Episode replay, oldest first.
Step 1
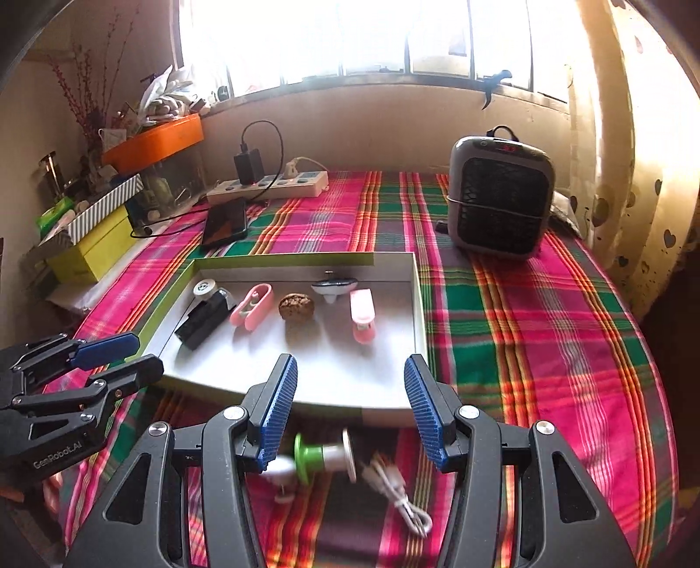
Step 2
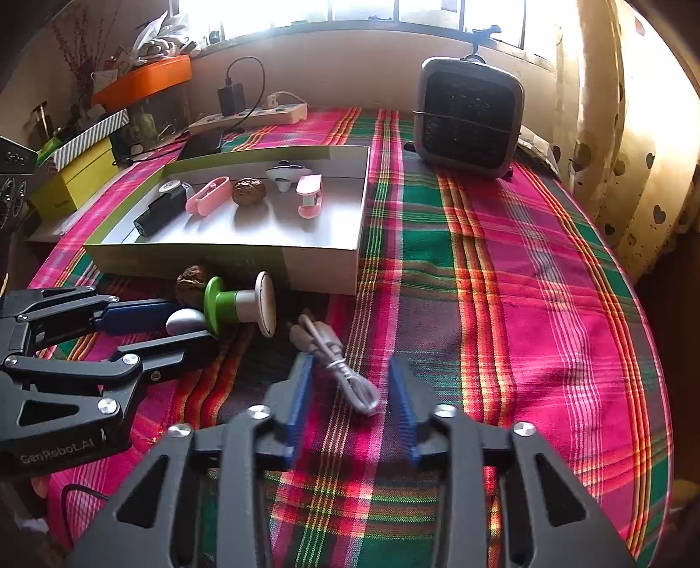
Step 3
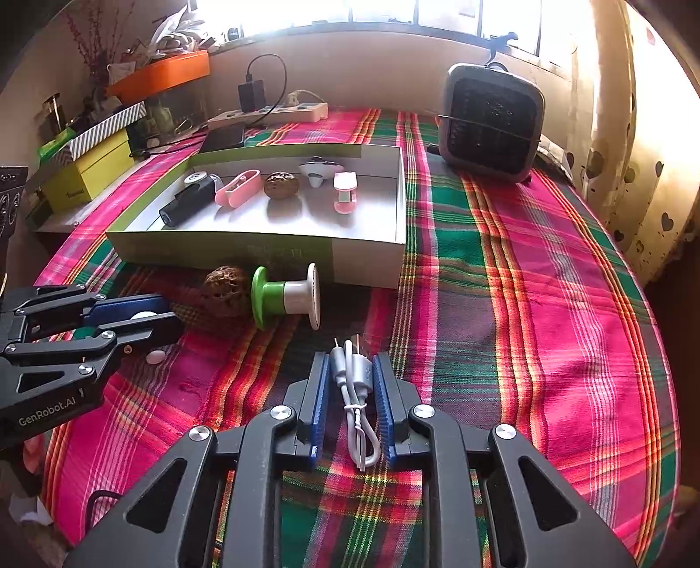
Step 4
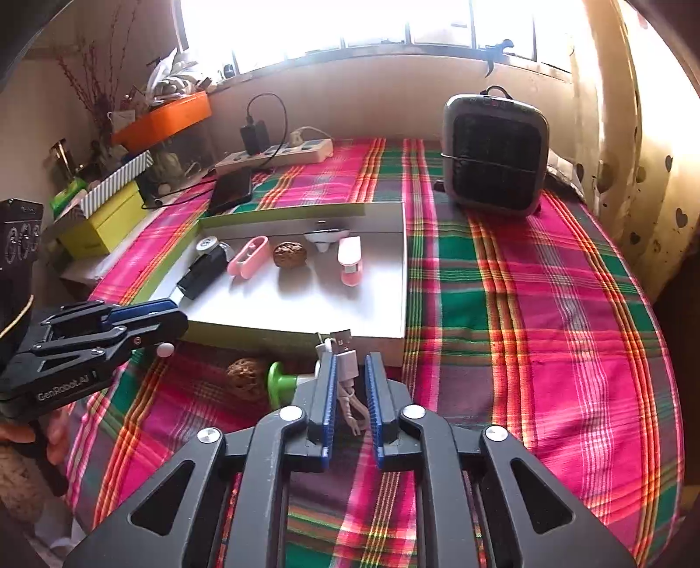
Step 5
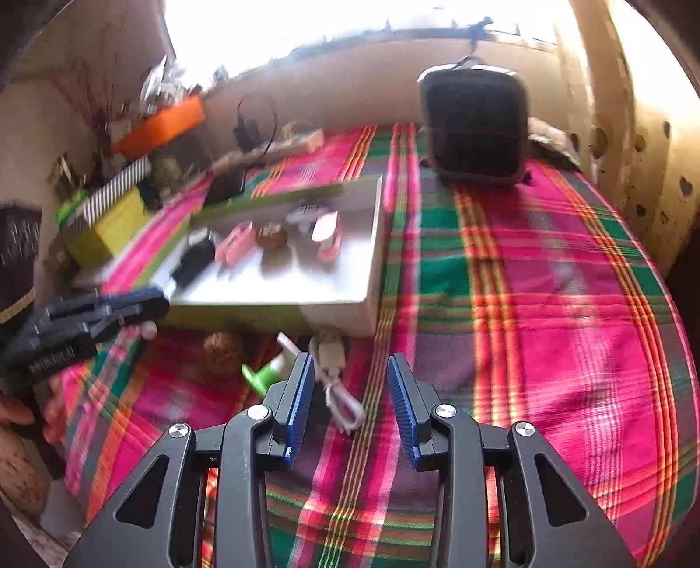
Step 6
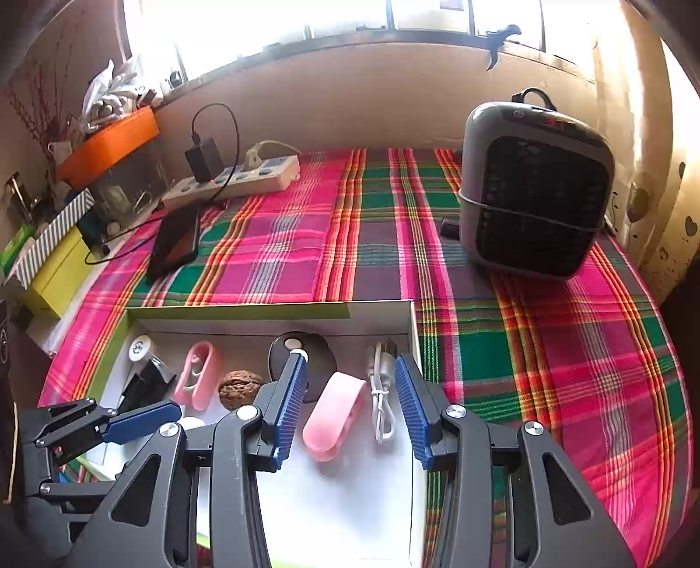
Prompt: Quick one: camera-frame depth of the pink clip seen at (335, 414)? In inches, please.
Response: ~4.8 inches

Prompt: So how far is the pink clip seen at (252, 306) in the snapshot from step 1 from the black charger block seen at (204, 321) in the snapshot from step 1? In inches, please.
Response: ~1.9 inches

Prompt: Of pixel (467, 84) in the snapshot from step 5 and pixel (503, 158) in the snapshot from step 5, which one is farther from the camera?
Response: pixel (503, 158) in the snapshot from step 5

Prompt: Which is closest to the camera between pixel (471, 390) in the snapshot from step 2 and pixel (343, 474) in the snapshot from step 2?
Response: pixel (343, 474) in the snapshot from step 2

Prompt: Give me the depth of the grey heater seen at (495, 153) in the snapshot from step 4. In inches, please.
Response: ~8.5 inches

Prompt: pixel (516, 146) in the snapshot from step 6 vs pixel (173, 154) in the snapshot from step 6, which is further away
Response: pixel (173, 154) in the snapshot from step 6

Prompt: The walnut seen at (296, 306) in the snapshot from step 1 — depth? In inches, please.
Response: ~8.6 inches

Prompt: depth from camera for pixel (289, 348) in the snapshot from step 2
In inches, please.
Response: ~5.3 inches

